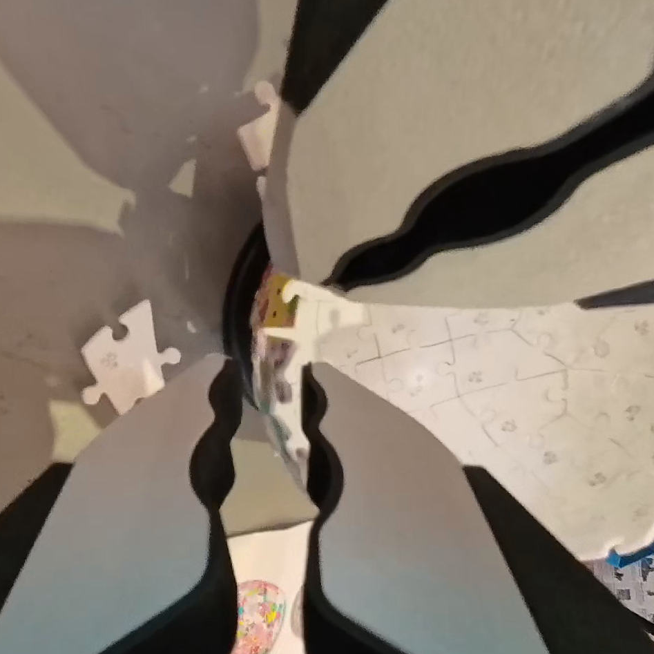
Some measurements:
From the camera, how far is point column 121, row 328? Reply in plain English.

I'd say 170mm.

Which is at less depth: point column 600, row 289 or point column 595, row 489? Reply in plain English.

Point column 600, row 289 is closer to the camera.

Which is the far one, point column 402, row 559 or point column 13, row 183? Reply in plain English.

Point column 13, row 183 is farther.

Point column 155, row 291 is less than 70mm from camera, true?

no

i need the depth for point column 20, row 250
Reply in plain English.

Looks like 148mm.

Measure point column 20, row 250 to point column 600, row 289, straight line. Reply in plain English.

Close to 138mm.

